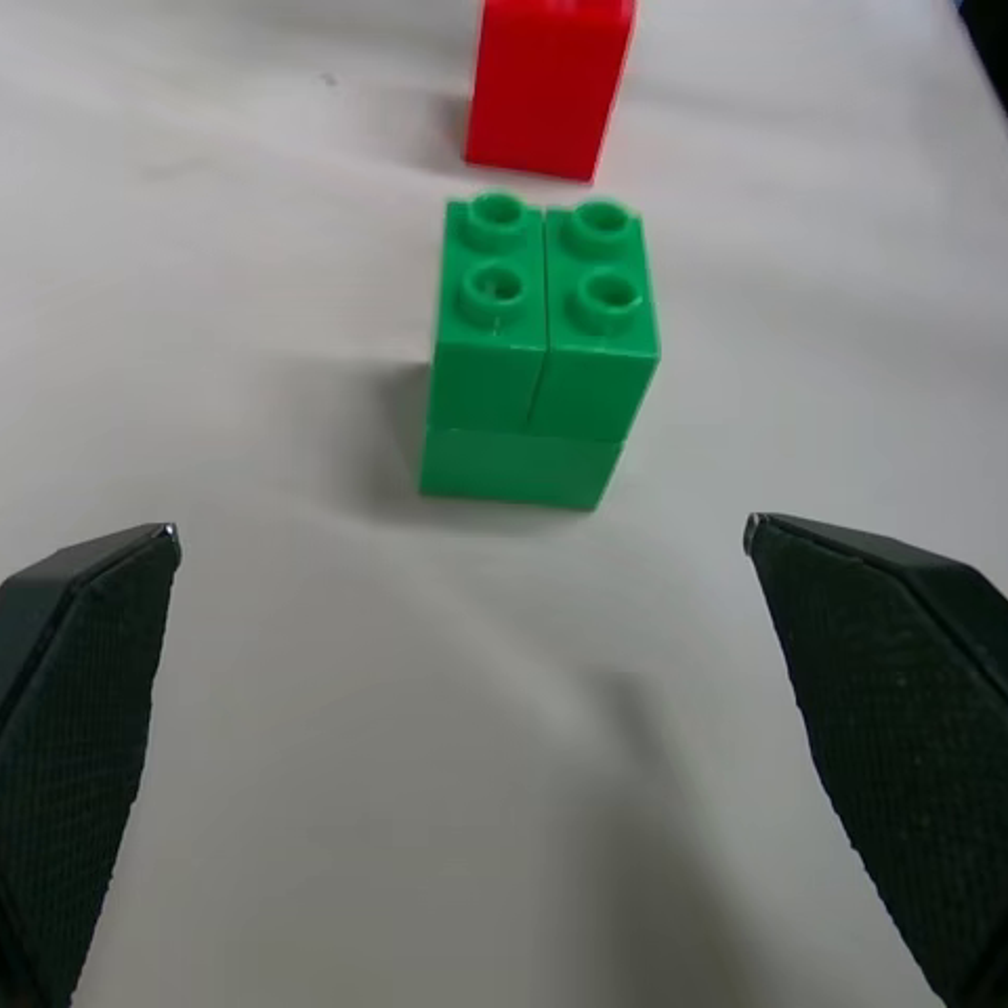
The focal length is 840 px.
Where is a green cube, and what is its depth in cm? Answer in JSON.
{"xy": [492, 278], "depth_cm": 12.2}
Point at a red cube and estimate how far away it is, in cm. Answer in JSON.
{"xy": [549, 53], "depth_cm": 17.2}
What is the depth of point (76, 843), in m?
0.07
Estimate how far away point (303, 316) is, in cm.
16.5
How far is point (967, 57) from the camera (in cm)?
23.9
